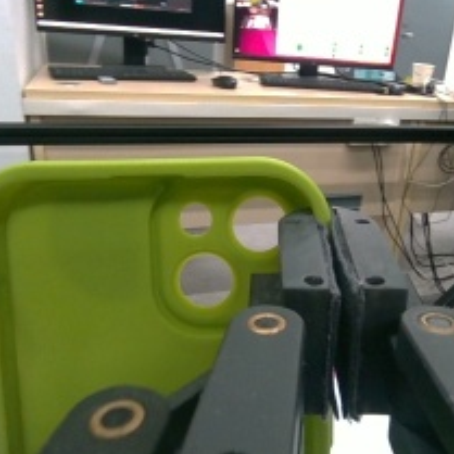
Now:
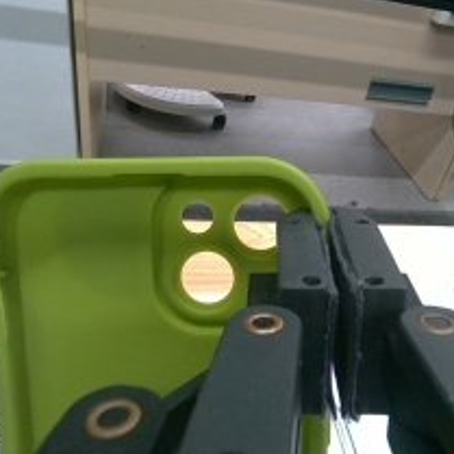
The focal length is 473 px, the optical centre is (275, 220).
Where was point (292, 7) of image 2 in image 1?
[226, 151]
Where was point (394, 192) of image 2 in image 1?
hidden
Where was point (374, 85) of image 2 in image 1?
hidden
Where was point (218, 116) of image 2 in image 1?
hidden
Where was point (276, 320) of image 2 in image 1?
on the gripper
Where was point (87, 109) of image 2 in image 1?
hidden
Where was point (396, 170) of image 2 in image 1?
hidden
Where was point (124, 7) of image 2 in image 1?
hidden
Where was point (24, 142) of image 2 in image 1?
out of view
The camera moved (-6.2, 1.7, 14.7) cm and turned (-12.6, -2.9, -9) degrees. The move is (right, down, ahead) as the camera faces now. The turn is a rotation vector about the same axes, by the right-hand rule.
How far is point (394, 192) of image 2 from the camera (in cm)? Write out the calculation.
In image 1: hidden, so can't triangulate
Estimated depth ≈ 171.5 cm
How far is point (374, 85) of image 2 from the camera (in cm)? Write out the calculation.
In image 1: hidden, so can't triangulate
Estimated depth ≈ 140.7 cm
